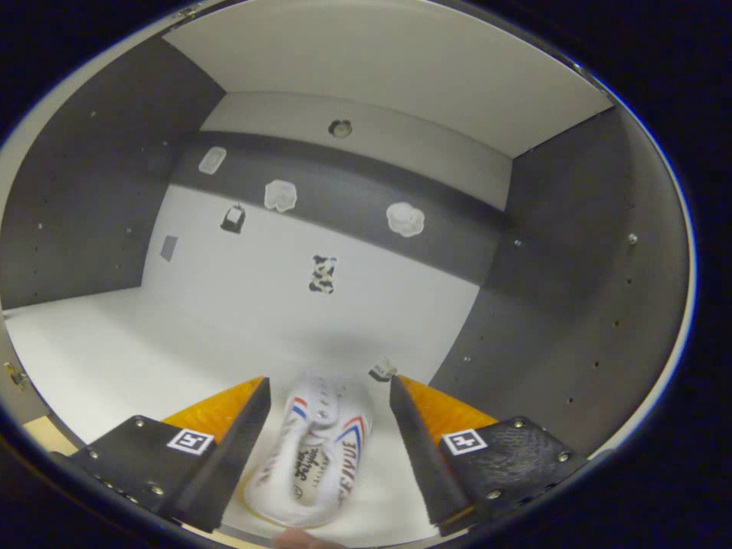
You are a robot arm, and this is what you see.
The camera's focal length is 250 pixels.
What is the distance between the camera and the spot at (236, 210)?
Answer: I'd estimate 11.9 inches.
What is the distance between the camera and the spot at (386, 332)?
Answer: I'd estimate 12.2 inches.
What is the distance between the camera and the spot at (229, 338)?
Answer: I'd estimate 11.9 inches.
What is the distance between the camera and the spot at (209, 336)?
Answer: I'd estimate 11.1 inches.
